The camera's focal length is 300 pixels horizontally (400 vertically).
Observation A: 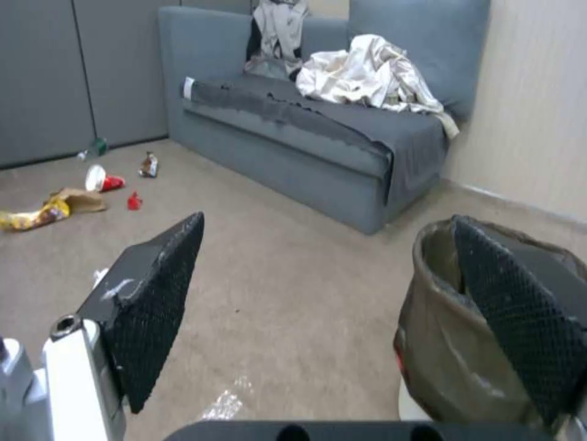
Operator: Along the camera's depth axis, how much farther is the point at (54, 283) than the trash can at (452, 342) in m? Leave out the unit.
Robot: 0.356
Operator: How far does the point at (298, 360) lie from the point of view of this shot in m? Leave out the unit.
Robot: 0.619
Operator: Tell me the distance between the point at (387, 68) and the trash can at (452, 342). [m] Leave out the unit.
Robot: 1.065
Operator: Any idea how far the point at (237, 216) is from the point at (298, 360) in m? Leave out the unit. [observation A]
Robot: 0.572
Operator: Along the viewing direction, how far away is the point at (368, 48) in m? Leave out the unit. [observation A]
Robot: 1.236
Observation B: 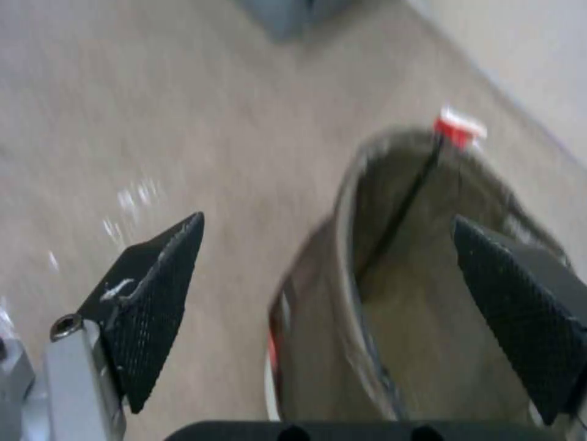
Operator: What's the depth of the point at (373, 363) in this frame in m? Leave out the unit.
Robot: 0.174
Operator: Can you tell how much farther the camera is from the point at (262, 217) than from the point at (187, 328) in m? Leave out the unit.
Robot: 0.123
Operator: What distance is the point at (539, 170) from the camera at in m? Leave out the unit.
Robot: 0.982
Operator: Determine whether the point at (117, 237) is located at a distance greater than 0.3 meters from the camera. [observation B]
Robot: Yes
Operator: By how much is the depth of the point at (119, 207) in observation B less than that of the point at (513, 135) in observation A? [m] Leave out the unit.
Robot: 0.907
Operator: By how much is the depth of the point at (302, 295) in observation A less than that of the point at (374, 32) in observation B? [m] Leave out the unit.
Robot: 0.189
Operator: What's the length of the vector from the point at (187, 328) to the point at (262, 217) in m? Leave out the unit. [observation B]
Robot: 0.181
